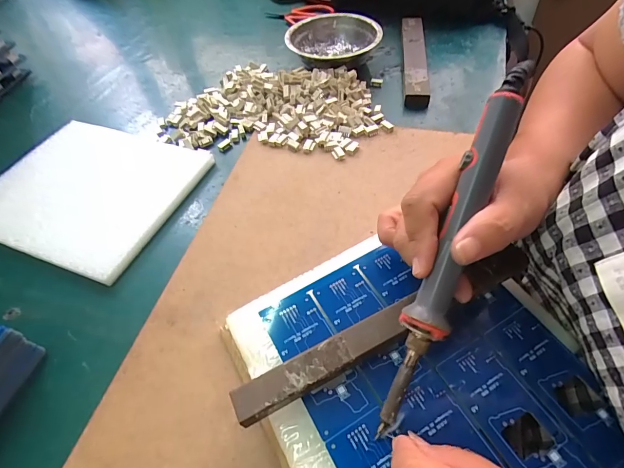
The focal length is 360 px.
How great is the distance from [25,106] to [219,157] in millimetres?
307

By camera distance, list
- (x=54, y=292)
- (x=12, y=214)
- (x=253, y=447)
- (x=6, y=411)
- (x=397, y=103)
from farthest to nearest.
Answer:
(x=397, y=103) → (x=12, y=214) → (x=54, y=292) → (x=6, y=411) → (x=253, y=447)

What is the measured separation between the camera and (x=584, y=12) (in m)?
0.67

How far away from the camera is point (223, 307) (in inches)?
11.53

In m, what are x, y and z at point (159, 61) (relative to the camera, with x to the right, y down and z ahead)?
(-0.220, -0.251, 0.534)

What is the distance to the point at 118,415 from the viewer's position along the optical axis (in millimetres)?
250

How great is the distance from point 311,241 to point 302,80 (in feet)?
0.73

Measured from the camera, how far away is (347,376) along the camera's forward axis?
0.23m

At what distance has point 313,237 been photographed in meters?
0.33

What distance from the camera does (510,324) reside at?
0.24 m

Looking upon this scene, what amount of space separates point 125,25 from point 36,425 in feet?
1.96

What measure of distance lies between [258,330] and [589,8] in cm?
86.5

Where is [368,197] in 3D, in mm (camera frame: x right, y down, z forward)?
(57, -37, 353)

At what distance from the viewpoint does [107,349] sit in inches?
11.19

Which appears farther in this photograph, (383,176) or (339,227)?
(383,176)

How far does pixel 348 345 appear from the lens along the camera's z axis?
0.741ft

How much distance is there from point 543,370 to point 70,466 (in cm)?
30.4

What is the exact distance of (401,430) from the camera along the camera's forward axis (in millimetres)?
208

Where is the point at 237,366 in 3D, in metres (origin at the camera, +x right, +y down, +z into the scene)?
(-0.053, 0.096, 0.262)

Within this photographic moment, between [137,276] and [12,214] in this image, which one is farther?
[12,214]

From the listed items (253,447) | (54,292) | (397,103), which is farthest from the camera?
(397,103)

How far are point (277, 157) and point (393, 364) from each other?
0.837ft

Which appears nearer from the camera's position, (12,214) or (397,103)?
(12,214)
